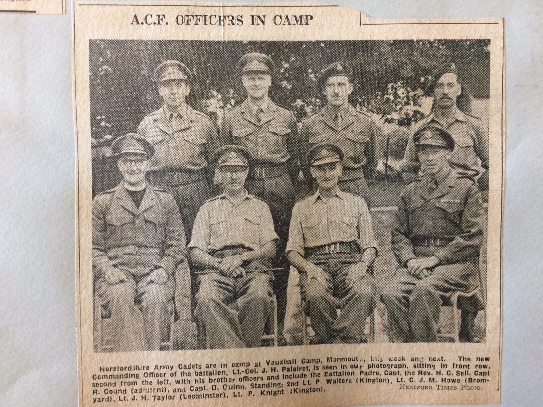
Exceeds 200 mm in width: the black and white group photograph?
nope
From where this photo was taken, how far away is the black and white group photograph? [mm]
The depth is 169 mm.
